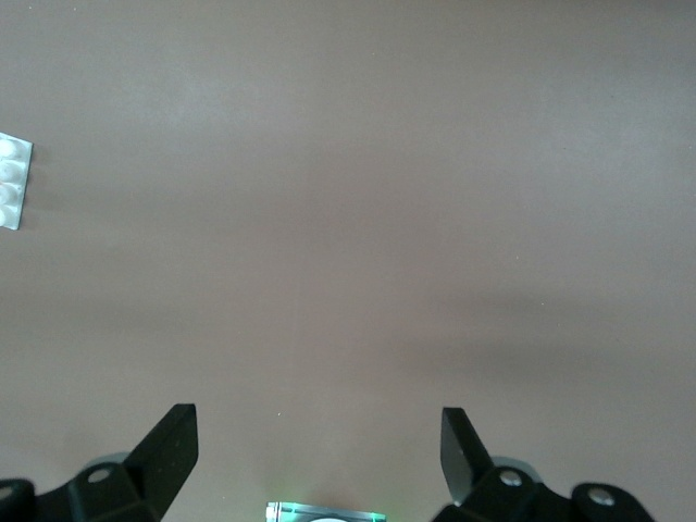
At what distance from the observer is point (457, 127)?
0.560 meters

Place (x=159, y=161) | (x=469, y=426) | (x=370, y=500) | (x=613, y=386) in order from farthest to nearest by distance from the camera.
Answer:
1. (x=370, y=500)
2. (x=613, y=386)
3. (x=159, y=161)
4. (x=469, y=426)

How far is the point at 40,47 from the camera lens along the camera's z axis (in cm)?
55.5

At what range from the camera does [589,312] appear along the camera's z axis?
60.4 cm

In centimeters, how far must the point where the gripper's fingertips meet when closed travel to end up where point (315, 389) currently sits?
49.6

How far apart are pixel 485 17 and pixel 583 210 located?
28.6 cm

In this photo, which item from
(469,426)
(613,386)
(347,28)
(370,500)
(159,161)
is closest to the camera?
(469,426)

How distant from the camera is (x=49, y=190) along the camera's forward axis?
0.592 meters

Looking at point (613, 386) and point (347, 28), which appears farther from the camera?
point (613, 386)

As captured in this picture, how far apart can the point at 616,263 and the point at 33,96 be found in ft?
2.751

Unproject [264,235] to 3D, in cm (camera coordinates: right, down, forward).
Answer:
(-12.1, -3.9, 59.5)

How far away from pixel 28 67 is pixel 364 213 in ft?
1.615

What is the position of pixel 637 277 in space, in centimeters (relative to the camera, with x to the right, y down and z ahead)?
(40.8, 2.1, 59.2)

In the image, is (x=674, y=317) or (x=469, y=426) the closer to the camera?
(x=469, y=426)

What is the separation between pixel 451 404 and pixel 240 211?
42.3 cm

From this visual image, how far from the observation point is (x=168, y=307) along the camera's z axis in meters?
0.621

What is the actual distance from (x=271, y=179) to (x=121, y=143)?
0.214m

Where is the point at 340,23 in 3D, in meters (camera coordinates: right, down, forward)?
(-0.013, -0.308, 0.538)

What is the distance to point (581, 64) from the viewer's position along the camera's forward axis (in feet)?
1.770

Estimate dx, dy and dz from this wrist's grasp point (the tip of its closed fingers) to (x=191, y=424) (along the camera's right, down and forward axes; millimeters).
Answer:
(-54, 6, 6)

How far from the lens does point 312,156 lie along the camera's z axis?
572mm

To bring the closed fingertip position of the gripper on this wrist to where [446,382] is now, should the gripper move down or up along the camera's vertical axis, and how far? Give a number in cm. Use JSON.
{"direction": "down", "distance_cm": 12.0}

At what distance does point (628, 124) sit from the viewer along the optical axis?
0.552 m

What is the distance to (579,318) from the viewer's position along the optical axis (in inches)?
23.86

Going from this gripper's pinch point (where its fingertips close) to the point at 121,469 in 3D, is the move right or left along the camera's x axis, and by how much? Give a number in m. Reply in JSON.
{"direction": "left", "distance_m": 0.048}

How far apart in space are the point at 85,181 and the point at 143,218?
3.70 inches

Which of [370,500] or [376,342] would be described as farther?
[370,500]
